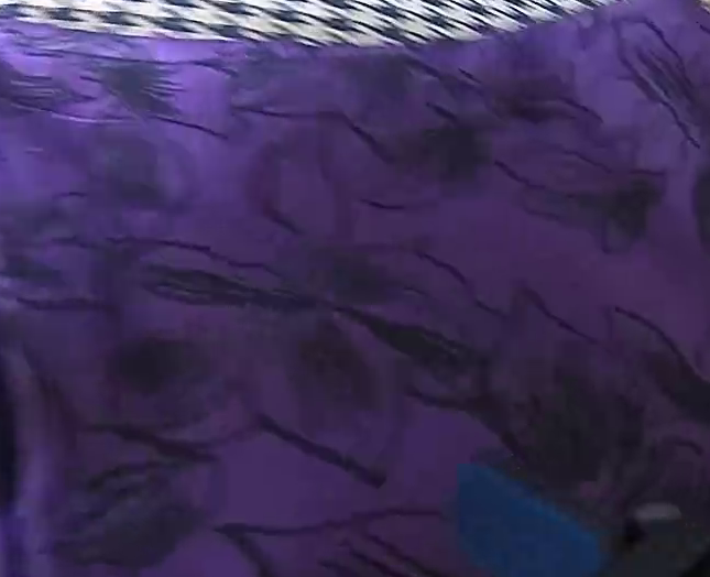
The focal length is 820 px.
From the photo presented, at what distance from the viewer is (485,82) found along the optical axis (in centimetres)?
33.4

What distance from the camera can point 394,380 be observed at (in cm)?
21.8

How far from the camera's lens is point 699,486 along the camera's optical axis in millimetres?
214

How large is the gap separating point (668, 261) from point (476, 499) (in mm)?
180

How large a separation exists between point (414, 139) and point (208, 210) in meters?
0.088

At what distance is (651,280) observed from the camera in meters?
0.272

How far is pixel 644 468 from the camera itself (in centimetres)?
21.4

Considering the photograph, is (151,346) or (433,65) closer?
(151,346)

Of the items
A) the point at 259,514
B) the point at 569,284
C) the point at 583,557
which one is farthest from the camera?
the point at 569,284

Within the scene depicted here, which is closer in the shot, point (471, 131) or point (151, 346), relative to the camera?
point (151, 346)

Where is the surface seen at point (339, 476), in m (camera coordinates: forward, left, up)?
(0.190, 0.003, -0.044)

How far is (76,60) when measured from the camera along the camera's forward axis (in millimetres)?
296

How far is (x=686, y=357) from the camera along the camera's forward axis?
251 millimetres

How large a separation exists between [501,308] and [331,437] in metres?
0.082

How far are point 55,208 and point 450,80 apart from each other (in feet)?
0.571

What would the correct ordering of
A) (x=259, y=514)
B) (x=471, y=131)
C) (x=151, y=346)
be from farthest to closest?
(x=471, y=131), (x=151, y=346), (x=259, y=514)

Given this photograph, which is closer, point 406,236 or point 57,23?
point 406,236

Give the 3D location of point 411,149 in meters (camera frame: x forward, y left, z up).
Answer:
(0.301, -0.022, 0.051)

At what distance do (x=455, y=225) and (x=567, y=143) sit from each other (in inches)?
2.97

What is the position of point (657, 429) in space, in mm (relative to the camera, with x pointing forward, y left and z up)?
(225, -90, -41)

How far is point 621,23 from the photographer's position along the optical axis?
1.156 feet

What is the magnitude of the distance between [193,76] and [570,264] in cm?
16.0

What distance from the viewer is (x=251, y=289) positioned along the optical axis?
233 millimetres
